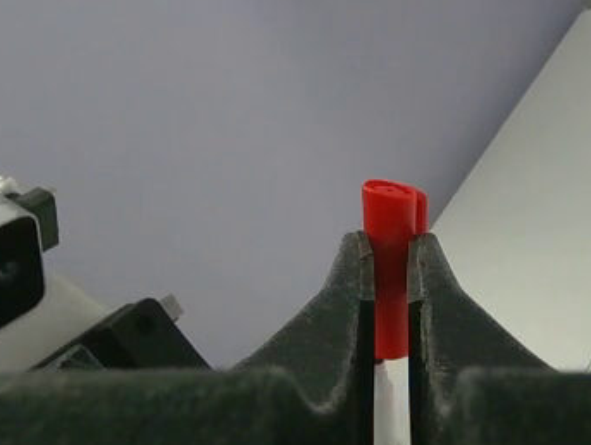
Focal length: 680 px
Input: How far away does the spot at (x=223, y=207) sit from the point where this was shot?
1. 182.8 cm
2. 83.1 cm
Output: 2.
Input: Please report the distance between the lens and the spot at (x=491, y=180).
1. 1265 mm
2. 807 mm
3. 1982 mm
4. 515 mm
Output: 2.
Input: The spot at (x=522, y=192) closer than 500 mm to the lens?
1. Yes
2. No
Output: 2.
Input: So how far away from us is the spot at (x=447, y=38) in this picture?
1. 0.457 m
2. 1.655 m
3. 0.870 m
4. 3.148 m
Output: 3.
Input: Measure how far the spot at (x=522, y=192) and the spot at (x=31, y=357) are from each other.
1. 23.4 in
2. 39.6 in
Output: 1.
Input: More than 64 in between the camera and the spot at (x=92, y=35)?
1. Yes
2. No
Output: 2.
